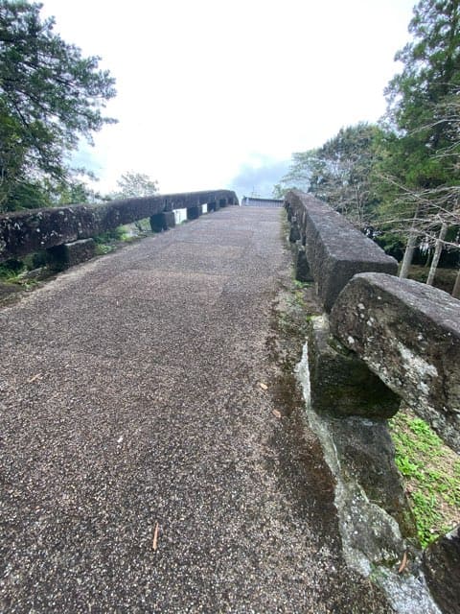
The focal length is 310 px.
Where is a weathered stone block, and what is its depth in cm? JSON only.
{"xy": [334, 247], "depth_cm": 227.1}
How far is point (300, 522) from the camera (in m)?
1.681
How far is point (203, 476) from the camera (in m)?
1.781
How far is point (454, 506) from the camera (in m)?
1.793
